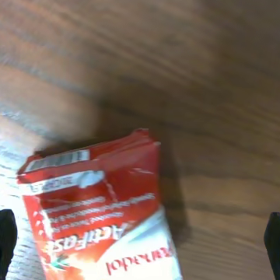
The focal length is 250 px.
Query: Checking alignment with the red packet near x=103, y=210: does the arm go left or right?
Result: left
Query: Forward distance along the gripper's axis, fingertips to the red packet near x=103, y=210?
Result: Still 0.023 m.
